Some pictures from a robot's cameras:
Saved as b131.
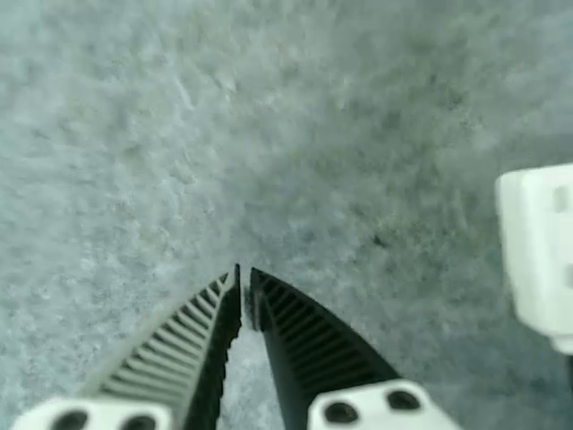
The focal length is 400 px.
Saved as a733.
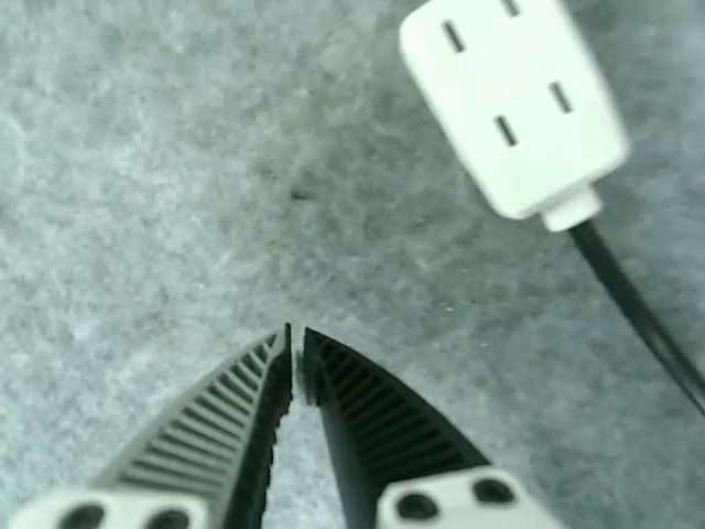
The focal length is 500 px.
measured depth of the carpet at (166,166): 0.134 m.
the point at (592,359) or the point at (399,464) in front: The point at (399,464).
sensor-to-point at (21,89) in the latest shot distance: 0.135 m.
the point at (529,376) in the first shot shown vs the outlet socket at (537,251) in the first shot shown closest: The outlet socket at (537,251) in the first shot shown.
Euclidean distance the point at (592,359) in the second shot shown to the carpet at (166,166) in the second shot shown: 0.122 m.
